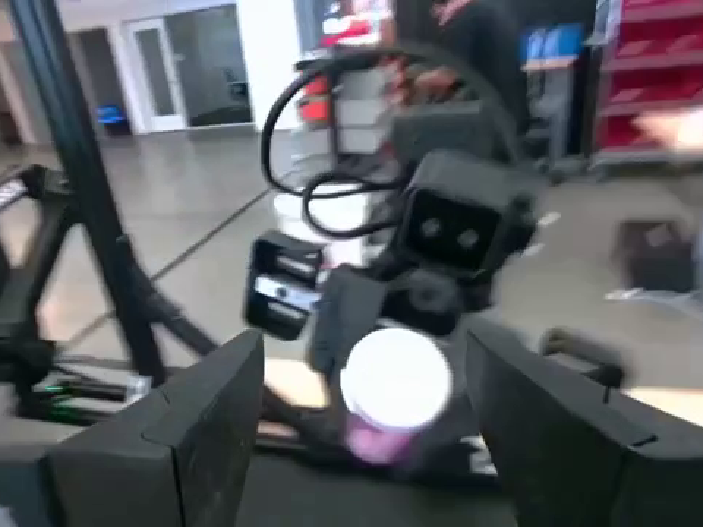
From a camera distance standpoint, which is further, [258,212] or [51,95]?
[258,212]

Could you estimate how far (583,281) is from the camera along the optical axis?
2604 millimetres

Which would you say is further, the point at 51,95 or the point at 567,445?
the point at 51,95

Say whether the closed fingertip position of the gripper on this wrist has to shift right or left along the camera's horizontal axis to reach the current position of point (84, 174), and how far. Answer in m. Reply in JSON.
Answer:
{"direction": "left", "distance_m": 0.275}

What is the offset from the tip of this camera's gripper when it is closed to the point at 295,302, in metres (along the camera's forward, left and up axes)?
(0.145, 0.033, -0.002)

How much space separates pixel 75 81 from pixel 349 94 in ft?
6.859

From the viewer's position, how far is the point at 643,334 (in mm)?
2155

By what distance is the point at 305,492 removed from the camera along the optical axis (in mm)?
529

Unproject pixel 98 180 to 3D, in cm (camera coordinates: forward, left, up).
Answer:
(47.0, 26.1, 8.6)

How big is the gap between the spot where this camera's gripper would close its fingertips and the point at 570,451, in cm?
5.0

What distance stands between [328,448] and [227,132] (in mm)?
5989

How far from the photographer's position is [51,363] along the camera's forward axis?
26.82 inches

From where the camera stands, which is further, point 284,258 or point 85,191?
point 85,191

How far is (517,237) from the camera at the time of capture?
22.6 centimetres

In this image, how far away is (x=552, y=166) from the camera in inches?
162.30

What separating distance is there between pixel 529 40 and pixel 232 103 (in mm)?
3329

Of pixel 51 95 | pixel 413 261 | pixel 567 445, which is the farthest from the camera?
pixel 51 95

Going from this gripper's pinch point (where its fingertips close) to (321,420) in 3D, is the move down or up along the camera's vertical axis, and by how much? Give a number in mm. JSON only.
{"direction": "down", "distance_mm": 171}

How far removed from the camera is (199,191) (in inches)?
182.86

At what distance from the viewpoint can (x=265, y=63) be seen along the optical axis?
17.510 ft

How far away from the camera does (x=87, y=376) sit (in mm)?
735

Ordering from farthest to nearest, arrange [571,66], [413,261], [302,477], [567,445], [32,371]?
1. [571,66]
2. [32,371]
3. [302,477]
4. [413,261]
5. [567,445]

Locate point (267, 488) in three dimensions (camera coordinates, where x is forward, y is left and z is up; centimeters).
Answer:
(53.5, 9.7, -25.9)

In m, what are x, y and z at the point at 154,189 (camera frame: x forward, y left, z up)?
(4.803, 2.062, 0.773)

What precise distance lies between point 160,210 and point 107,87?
7.356ft

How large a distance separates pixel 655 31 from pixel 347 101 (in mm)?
2636

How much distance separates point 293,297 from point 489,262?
0.333 feet
